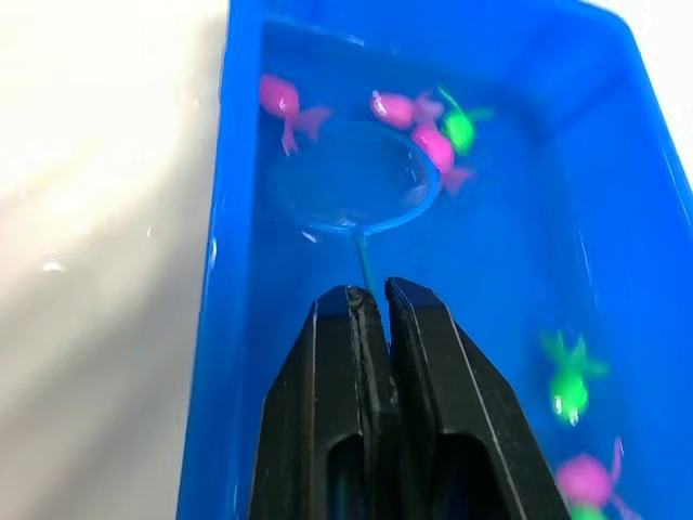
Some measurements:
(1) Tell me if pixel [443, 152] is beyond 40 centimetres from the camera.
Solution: No
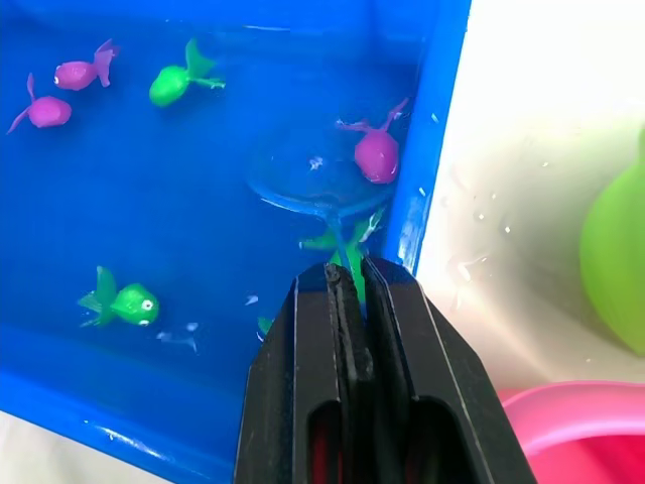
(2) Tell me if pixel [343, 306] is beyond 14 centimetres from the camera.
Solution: No
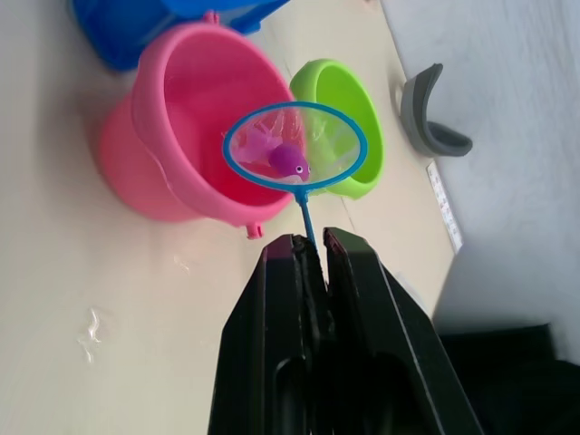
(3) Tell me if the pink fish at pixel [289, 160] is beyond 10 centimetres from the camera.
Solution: Yes
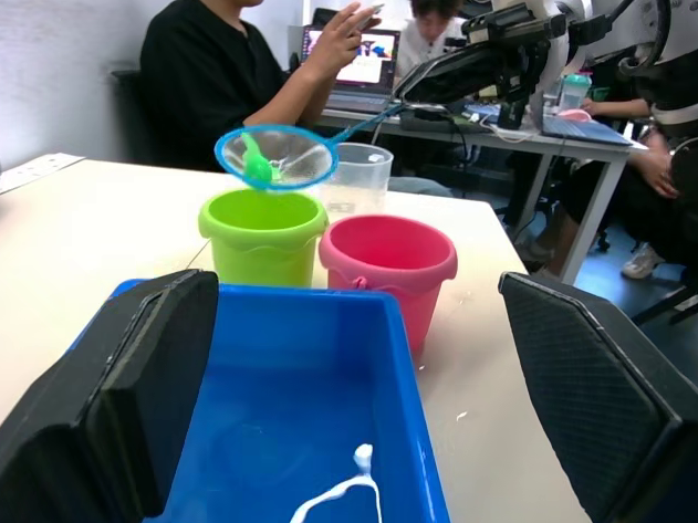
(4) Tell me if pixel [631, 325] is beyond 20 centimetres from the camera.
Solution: No
